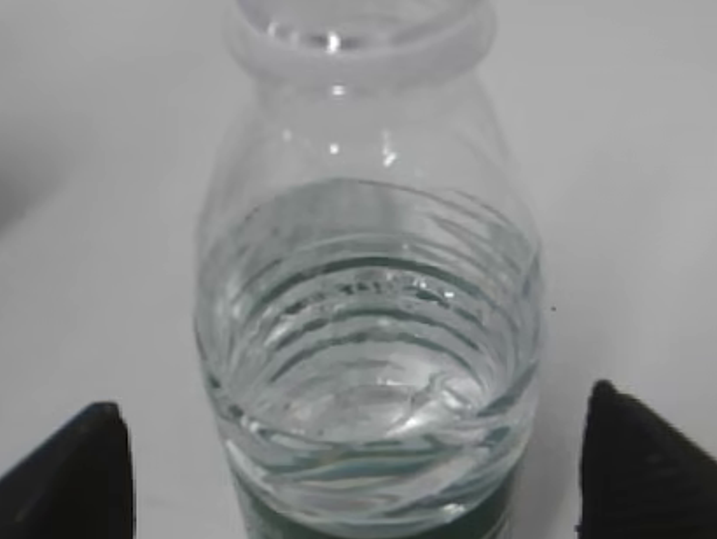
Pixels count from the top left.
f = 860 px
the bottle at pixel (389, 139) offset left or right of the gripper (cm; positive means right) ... +2
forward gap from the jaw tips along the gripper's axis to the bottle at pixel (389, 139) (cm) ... 24
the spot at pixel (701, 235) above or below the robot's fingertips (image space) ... above
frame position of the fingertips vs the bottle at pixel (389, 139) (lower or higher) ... lower
